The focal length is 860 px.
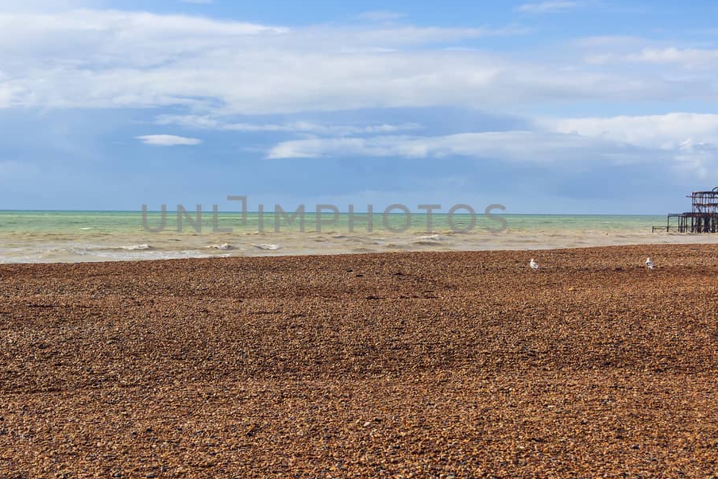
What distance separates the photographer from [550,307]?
1097 centimetres

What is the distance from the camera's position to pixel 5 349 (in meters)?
8.23

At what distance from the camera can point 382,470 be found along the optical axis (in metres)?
4.71

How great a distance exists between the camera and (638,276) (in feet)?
51.6

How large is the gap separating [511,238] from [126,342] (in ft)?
96.2

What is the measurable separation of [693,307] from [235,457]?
7516 millimetres

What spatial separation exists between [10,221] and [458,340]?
6365cm

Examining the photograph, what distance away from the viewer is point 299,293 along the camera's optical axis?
12916 mm

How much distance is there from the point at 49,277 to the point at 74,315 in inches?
207

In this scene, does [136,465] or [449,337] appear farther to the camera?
[449,337]

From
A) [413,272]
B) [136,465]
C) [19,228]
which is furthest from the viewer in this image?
[19,228]

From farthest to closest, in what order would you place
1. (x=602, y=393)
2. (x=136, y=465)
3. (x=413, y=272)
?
(x=413, y=272)
(x=602, y=393)
(x=136, y=465)

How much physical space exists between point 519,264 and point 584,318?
28.4 ft

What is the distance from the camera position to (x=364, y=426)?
5642 millimetres

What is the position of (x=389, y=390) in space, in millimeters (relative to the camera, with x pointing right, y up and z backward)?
(237, -1186, -6800)

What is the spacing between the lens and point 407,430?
18.1 feet

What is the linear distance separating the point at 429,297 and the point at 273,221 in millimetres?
57521

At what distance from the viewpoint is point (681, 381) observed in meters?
7.27

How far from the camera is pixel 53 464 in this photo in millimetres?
4846

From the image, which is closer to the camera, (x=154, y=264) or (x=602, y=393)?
(x=602, y=393)

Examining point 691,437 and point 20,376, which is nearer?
point 691,437

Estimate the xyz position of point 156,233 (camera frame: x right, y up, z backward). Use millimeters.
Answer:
(-9054, 245, -38023)

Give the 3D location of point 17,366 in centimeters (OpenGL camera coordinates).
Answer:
(-307, -114, -761)
